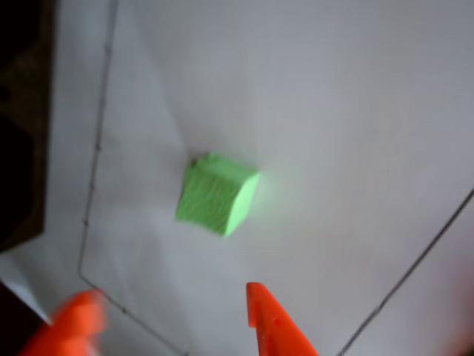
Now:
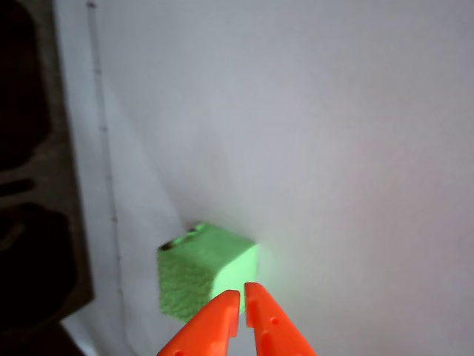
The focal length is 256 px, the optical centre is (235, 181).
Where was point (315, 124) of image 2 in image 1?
[332, 87]
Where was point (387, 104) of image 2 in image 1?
[385, 83]
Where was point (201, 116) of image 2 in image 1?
[231, 62]
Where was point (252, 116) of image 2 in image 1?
[282, 72]
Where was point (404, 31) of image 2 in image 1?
[408, 36]
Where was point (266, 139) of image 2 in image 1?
[289, 93]
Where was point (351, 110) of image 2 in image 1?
[361, 82]
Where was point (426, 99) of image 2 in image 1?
[410, 84]
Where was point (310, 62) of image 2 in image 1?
[340, 40]
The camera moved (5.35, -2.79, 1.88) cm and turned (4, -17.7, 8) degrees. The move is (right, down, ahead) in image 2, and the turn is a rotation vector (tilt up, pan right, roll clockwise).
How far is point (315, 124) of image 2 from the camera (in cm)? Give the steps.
Match in image 1: (332, 87)
Lens distortion: small
Without the rotation = (332, 87) rotated by (-4, 17.7, -8) degrees = (417, 72)
Parallax in x = 417 - 315 = 102 px
Pixels from centre = 417 - 235 = 182 px
Depth = (focal length * move right - pixels from centre * move ahead) / parallax = (256 * 5.35 - 182 * 1.88) / 102 = (1369.6 - 342.16) / 102 = 1027.44 / 102 = 10.1 cm
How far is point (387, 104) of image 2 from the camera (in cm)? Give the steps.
Match in image 1: (385, 83)
Lens distortion: small
Without the rotation = (385, 83) rotated by (-4, 17.7, -8) degrees = (492, 49)
Parallax in x = 492 - 387 = 105 px
Pixels from centre = 492 - 235 = 257 px
Depth = (focal length * move right - pixels from centre * move ahead) / parallax = (256 * 5.35 - 257 * 1.88) / 105 = (1369.6 - 483.16) / 105 = 886.44 / 105 = 8.4 cm
